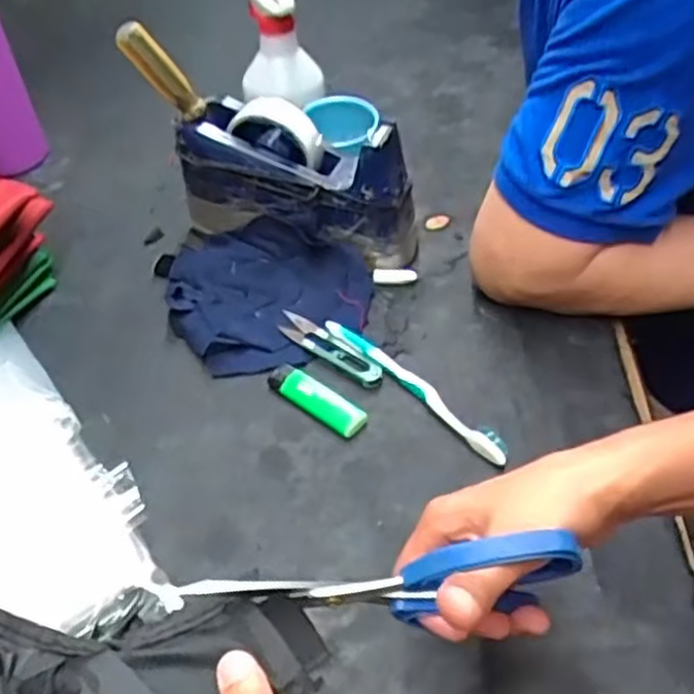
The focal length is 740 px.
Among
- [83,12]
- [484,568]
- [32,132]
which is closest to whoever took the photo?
[484,568]

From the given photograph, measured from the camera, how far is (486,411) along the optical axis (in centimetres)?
52.0

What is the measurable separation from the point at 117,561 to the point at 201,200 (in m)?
0.325

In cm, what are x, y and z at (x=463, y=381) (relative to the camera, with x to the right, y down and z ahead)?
(8.6, 2.5, 54.3)

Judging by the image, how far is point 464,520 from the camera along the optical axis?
0.337 metres

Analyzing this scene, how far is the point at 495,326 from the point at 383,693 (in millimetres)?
291

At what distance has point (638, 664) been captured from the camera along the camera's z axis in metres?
0.401

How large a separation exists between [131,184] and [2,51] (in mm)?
165

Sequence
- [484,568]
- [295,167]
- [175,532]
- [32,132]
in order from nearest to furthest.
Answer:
[484,568] < [175,532] < [295,167] < [32,132]

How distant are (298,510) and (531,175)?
0.902 feet

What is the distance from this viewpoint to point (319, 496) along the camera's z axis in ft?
1.585

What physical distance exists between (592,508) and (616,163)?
25.5 cm

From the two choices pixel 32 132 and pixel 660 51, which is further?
pixel 32 132

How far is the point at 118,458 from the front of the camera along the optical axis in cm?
49.7

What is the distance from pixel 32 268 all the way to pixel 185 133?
0.580 ft

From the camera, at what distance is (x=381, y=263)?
2.040 ft

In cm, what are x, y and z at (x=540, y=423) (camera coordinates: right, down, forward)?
(13.5, 5.4, 51.4)

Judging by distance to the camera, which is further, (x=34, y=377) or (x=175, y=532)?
(x=34, y=377)

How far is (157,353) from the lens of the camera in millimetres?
574

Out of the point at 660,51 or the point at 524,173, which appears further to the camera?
the point at 524,173

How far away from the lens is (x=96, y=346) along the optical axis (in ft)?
1.922

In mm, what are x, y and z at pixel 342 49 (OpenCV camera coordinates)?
(-6, -362, 896)

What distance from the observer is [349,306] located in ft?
1.964
